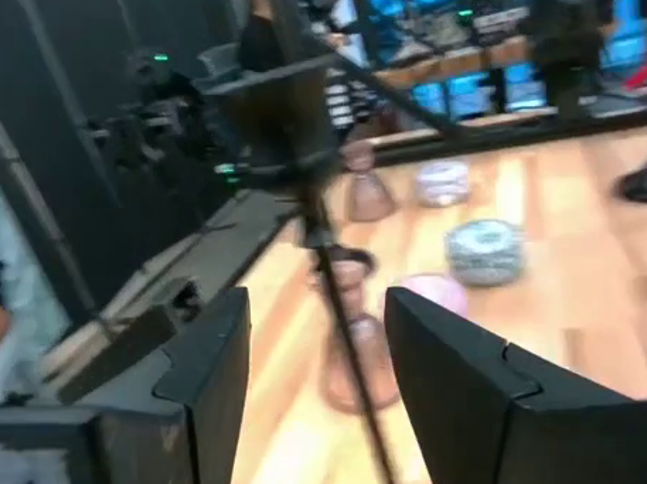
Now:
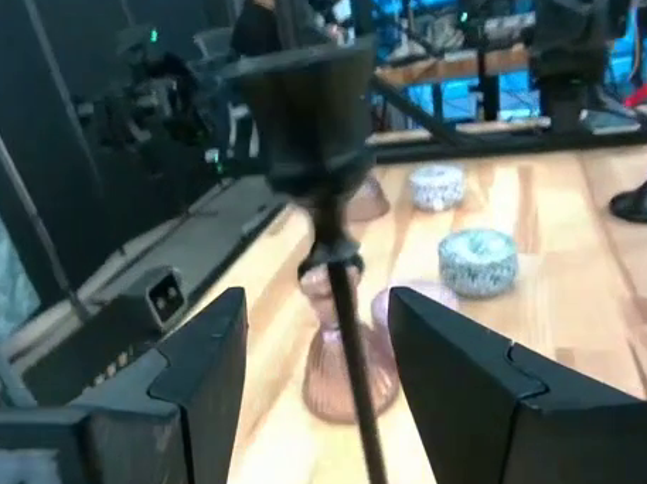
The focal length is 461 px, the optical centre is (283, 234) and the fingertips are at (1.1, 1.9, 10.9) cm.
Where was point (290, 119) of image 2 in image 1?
[262, 128]
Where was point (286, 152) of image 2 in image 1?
[264, 156]
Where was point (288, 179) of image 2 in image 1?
[267, 179]
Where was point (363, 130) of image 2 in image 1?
[326, 132]
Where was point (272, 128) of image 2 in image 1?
[253, 136]
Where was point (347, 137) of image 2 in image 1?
[315, 139]
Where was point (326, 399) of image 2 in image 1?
[347, 393]
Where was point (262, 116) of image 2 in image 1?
[248, 127]
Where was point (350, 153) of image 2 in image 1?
[319, 153]
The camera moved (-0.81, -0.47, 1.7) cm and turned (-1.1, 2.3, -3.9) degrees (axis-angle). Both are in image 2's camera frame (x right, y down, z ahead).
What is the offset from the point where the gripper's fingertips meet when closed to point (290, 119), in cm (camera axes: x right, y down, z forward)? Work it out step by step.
Match in image 1: (262, 128)
Lens distortion: small
Without the rotation = (262, 128) rotated by (1.1, -2.3, 3.9) degrees = (251, 117)
Disparity in x = 251 - 290 = -39 px
Pixels from centre = 251 - 283 = -32 px
Depth = (focal length · move right - pixels from centre · move ahead) / disparity = (461 · (-0.81) - (-32) · 1.7) / (-39) = (-373.41 - (-54.4)) / (-39) = -319.01 / (-39) = 8.2 cm
Right of the camera = (x - centre x) · depth / focal length = (290 - 283) · 8.2 / 461 = 0.1 cm
Down from the camera = (y - centre y) · depth / focal length = (119 - 234) · 8.2 / 461 = -2.0 cm
From the fingertips = (right, down, depth) - fingertips = (0.1, -2.0, 8.2) - (1.1, 1.9, 10.9) = (-1.0, -3.9, -2.7) cm
Would closing now pinch that exact spot? no
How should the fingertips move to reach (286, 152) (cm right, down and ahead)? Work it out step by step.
Match in image 1: (264, 156)
Lens distortion: small
Without the rotation = (264, 156) rotated by (1.1, -2.3, 3.9) degrees = (251, 145)
Disparity in x = 251 - 286 = -35 px
Pixels from centre = 251 - 283 = -32 px
Depth = (focal length · move right - pixels from centre · move ahead) / disparity = (461 · (-0.81) - (-32) · 1.7) / (-35) = (-373.41 - (-54.4)) / (-35) = -319.01 / (-35) = 9.1 cm
Right of the camera = (x - centre x) · depth / focal length = (286 - 283) · 9.1 / 461 = 0.1 cm
Down from the camera = (y - centre y) · depth / focal length = (152 - 234) · 9.1 / 461 = -1.6 cm
From the fingertips = (right, down, depth) - fingertips = (0.1, -1.6, 9.1) - (1.1, 1.9, 10.9) = (-1.0, -3.5, -1.8) cm
Would closing now pinch that exact spot? no
